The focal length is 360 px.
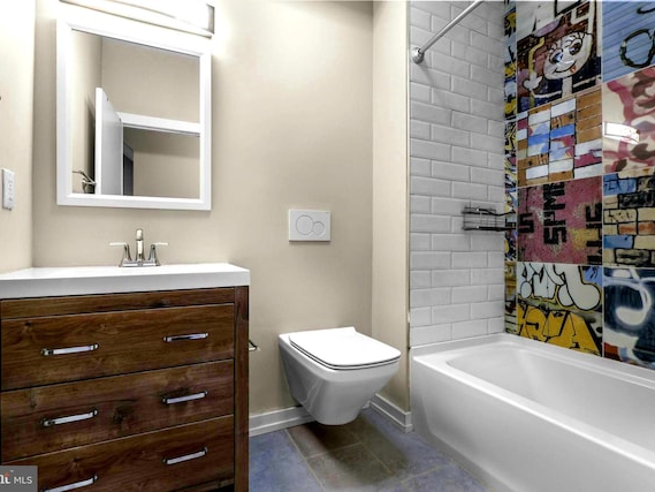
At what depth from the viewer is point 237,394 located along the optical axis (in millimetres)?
1331

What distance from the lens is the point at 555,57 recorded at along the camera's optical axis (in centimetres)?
193

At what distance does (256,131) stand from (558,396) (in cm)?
205

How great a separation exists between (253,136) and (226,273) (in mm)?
851

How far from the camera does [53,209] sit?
148cm

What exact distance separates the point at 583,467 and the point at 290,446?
1.20m

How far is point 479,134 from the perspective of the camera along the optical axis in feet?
6.94

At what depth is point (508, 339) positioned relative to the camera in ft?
7.16

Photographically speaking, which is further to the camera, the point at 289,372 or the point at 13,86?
the point at 289,372

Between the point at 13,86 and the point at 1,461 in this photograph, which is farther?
the point at 13,86

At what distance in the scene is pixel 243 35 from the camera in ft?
5.96

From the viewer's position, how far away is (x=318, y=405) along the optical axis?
1.59 metres

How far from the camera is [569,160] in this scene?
1861 mm

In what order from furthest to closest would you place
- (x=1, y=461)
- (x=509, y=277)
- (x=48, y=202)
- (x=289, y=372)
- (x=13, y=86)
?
1. (x=509, y=277)
2. (x=289, y=372)
3. (x=48, y=202)
4. (x=13, y=86)
5. (x=1, y=461)

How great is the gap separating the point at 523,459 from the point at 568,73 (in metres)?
1.85

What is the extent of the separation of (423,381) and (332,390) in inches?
23.4

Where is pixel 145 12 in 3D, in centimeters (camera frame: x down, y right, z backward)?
(-108, -84, -163)

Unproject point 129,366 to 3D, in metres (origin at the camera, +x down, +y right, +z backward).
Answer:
(0.40, -0.66, -1.17)

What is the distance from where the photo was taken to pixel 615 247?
166 centimetres

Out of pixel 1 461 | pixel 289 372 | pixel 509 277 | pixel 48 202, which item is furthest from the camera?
pixel 509 277

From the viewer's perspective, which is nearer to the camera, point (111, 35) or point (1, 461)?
point (1, 461)

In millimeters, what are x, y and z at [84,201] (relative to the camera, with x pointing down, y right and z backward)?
(-193, -1042, -1517)

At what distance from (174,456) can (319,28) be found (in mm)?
2164
